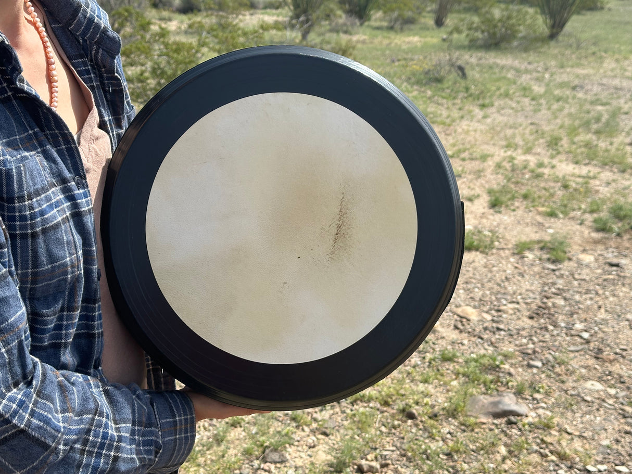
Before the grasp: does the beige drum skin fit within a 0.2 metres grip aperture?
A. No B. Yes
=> A
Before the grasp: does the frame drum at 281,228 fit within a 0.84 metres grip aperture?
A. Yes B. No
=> A
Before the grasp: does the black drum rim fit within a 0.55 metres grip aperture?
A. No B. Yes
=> B
